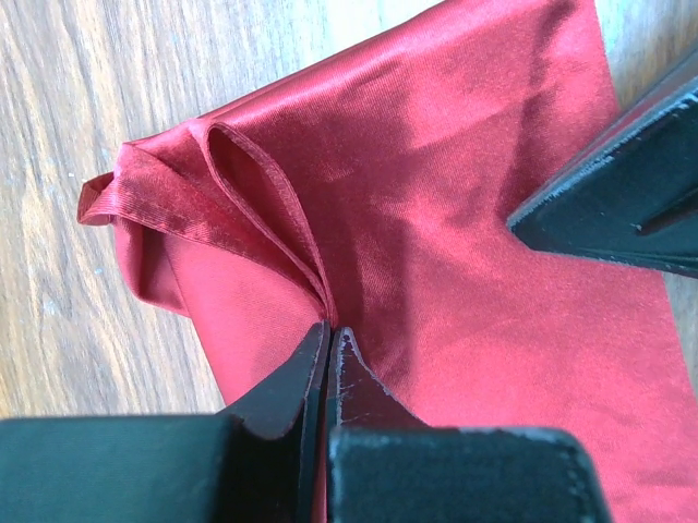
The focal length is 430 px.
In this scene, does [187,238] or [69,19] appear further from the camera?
[69,19]

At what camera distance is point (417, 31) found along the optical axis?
5.02 inches

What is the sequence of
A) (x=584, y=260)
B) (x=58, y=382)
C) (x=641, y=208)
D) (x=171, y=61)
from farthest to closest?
(x=58, y=382)
(x=171, y=61)
(x=584, y=260)
(x=641, y=208)

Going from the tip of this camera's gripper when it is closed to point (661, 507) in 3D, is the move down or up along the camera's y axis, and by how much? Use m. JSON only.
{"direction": "down", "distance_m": 0.056}

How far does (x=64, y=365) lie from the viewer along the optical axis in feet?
0.666

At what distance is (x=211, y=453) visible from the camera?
33mm

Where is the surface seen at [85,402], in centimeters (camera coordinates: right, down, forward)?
(-13.2, 6.7, 20.5)

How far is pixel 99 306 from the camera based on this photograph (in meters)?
0.191

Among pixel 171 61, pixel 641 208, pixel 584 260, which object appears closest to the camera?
pixel 641 208

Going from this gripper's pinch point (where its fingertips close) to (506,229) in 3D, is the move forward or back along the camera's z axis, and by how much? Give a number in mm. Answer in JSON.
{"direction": "back", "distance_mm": 19}

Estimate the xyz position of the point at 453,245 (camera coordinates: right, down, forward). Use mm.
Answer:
(30, -6, 132)

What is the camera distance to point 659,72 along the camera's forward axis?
129 millimetres

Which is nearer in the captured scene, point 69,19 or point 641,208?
point 641,208

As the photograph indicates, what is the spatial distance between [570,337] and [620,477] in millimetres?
53

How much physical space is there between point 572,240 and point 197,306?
0.404 ft

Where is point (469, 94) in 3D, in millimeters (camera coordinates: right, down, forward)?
(32, -49, 121)

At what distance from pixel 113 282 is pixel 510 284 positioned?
16.5 centimetres

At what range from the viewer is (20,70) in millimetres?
172

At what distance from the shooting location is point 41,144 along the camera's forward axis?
0.584ft

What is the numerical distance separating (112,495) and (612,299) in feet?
0.442

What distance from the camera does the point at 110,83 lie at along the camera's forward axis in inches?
6.52

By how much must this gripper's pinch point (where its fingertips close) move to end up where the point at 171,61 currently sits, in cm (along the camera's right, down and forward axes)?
(-6.1, -10.1, 1.1)

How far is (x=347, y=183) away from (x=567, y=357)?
0.089 meters

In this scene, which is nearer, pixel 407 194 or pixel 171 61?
pixel 407 194

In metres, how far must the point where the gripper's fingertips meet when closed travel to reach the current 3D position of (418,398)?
0.039

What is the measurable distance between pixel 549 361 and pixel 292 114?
0.114 meters

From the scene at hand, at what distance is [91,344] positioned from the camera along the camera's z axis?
19.7 centimetres
